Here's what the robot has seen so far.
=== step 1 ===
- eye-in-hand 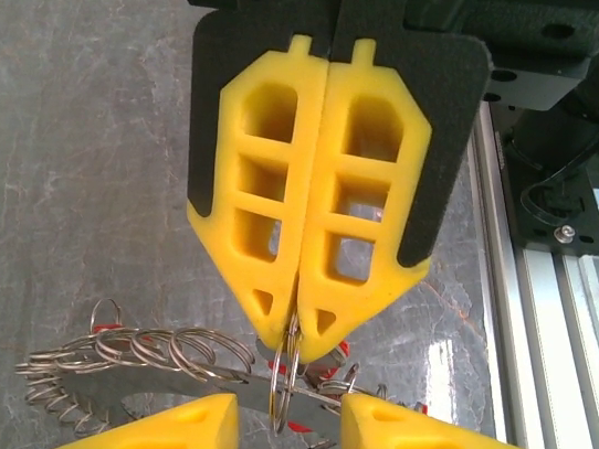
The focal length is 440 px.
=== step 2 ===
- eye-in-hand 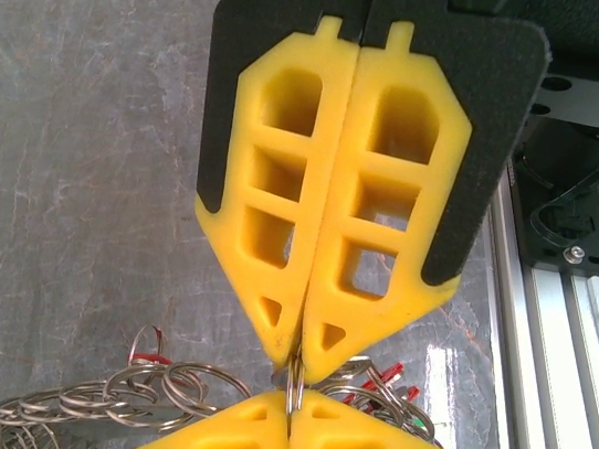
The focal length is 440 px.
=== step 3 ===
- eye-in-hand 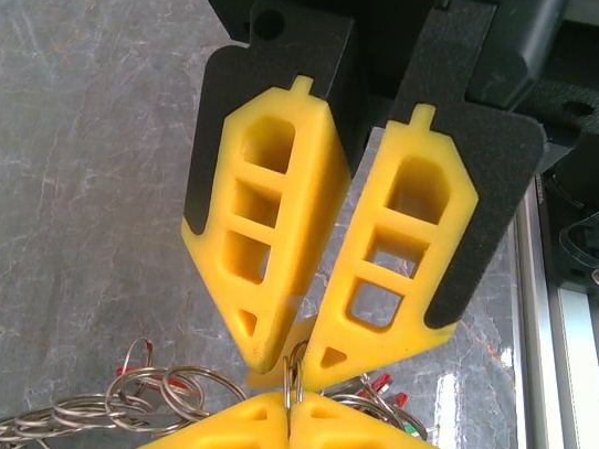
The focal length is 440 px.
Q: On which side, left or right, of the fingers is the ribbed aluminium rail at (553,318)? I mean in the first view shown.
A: right
